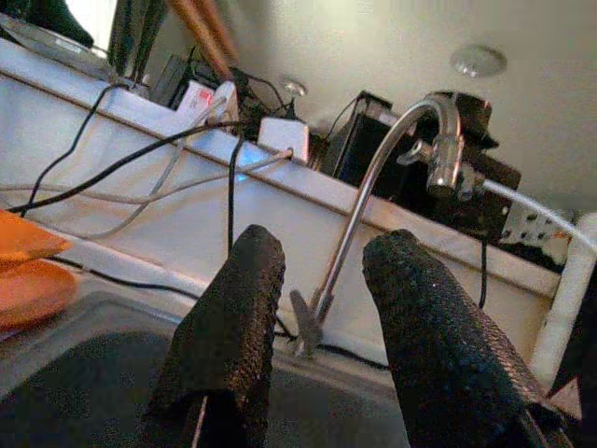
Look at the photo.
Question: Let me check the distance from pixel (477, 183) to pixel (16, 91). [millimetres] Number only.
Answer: 542

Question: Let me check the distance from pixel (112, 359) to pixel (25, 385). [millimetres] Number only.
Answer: 112

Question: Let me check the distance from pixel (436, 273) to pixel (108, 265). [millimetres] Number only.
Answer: 485

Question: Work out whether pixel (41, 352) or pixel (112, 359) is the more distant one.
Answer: pixel (112, 359)

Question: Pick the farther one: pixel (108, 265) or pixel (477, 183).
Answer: pixel (108, 265)

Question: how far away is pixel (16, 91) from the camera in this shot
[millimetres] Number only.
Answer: 464

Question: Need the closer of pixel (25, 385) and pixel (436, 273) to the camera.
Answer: pixel (436, 273)

